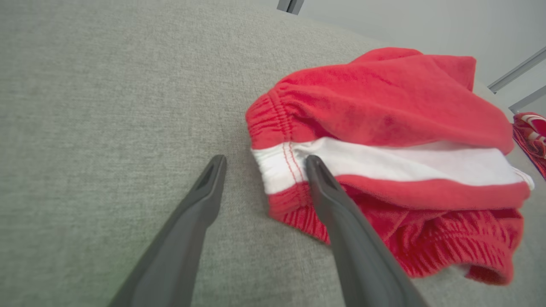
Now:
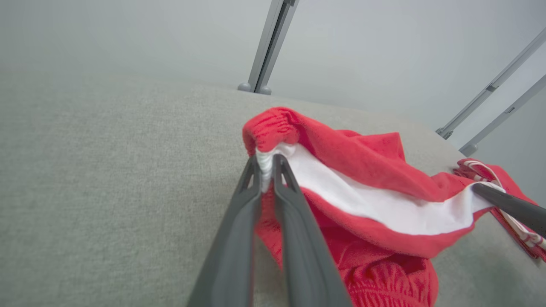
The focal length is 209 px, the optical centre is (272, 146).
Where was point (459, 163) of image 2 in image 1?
[515, 117]
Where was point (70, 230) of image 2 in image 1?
[81, 123]
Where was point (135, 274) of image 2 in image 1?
[158, 178]
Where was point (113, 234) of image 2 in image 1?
[131, 132]
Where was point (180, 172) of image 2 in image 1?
[208, 77]
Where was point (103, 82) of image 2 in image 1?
out of view
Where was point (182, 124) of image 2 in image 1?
[208, 28]
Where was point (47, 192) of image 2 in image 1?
[53, 81]
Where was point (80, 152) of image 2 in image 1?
[91, 43]
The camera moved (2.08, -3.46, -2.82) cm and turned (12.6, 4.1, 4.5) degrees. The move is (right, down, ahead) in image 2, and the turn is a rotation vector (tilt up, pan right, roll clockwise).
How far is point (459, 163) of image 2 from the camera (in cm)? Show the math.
Same point in image 1: (515, 117)
Lens distortion: too large to triangulate
Depth by eye ~ 37.0 cm
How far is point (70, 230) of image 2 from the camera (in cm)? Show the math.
Same point in image 1: (81, 123)
Lens distortion: too large to triangulate
Depth by eye ~ 12.5 cm
